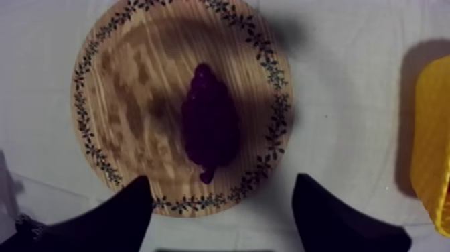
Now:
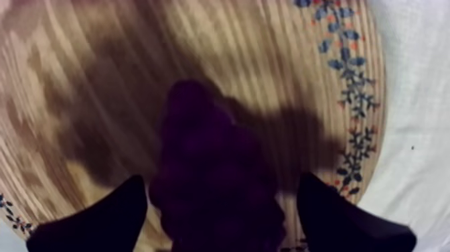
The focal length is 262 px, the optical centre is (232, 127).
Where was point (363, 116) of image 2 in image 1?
[280, 88]
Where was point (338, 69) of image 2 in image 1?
[265, 66]
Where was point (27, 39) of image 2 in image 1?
[135, 47]
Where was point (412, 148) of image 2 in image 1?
[326, 116]
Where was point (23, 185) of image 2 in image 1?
[107, 122]
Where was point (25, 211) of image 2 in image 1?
[102, 140]
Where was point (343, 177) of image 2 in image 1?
[275, 122]
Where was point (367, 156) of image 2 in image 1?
[286, 110]
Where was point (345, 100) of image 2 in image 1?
[270, 80]
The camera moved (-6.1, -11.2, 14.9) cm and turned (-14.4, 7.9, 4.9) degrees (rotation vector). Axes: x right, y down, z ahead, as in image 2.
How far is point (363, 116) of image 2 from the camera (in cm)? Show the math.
In image 1: (280, 88)
Lens distortion: too large to triangulate
Estimated depth: about 12.6 cm
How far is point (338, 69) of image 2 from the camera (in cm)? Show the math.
In image 1: (265, 66)
Lens distortion: too large to triangulate
Estimated depth: about 11.6 cm
